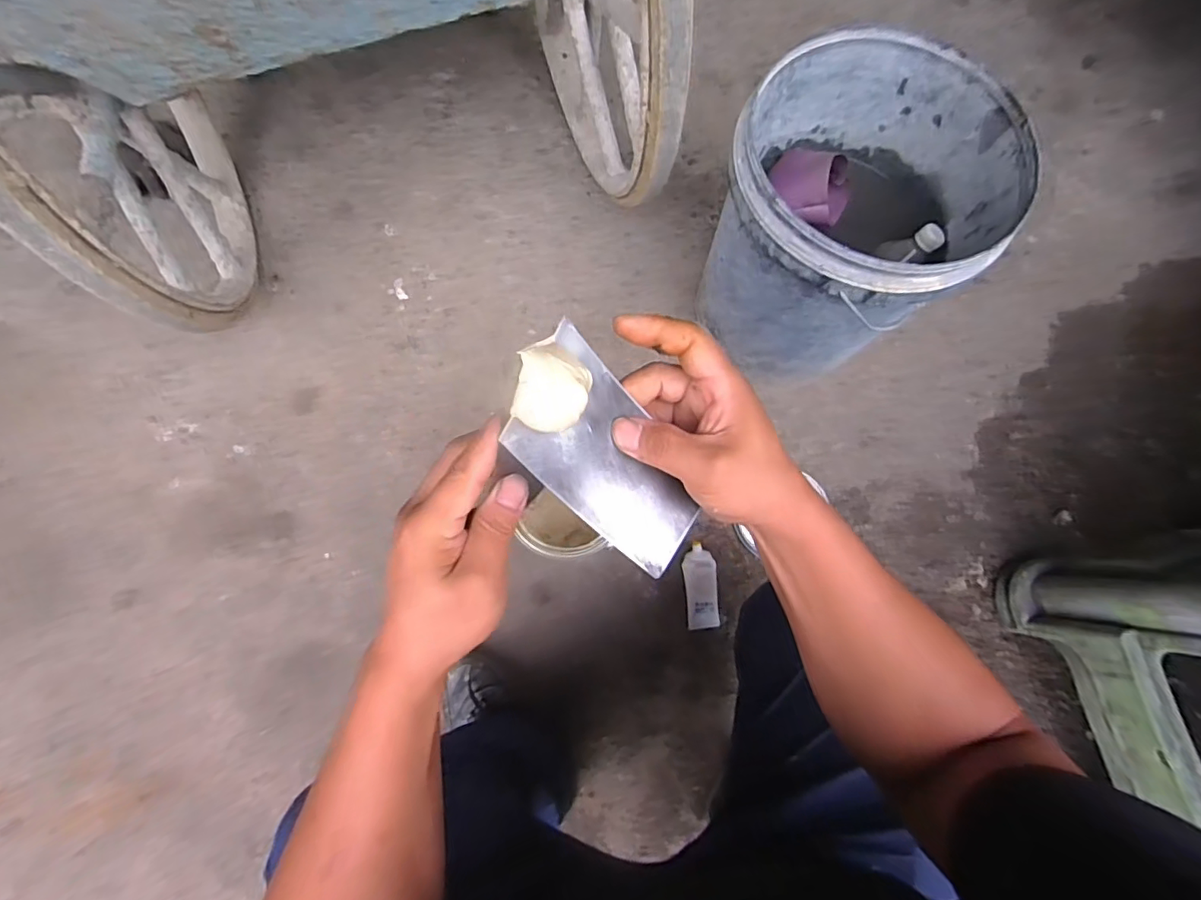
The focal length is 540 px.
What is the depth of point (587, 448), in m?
0.296
